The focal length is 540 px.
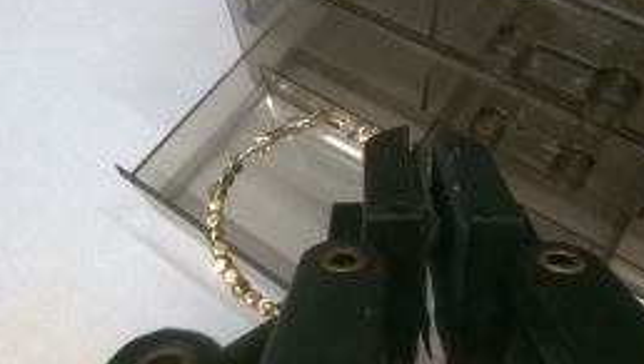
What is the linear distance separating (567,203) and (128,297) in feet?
0.526

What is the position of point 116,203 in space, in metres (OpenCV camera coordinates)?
(-0.079, 0.008, 0.217)

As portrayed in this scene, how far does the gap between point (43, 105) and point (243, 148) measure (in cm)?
9.5

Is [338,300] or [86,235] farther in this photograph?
[86,235]

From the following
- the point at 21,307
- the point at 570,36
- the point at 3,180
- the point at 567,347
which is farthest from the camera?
the point at 3,180

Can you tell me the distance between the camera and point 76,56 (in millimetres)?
256

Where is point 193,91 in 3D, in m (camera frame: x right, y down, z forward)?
(-0.056, -0.040, 0.241)

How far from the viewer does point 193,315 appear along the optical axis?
19.3 cm

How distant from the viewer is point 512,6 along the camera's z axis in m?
0.122

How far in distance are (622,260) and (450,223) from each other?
0.445 feet

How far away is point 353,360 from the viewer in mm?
55

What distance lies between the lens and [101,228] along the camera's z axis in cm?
21.3

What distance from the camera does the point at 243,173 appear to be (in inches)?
8.52

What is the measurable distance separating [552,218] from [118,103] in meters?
0.184

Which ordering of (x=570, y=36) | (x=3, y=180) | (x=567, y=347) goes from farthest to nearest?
(x=3, y=180) → (x=570, y=36) → (x=567, y=347)

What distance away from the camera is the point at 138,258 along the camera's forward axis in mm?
205

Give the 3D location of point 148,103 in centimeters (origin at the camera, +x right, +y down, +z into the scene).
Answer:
(-7.4, -3.4, 23.9)

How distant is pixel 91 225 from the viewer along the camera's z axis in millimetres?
214

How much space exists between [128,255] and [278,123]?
0.076m

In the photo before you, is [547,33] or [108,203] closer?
[547,33]

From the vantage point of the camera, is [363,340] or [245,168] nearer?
[363,340]

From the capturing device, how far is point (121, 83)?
0.246 m
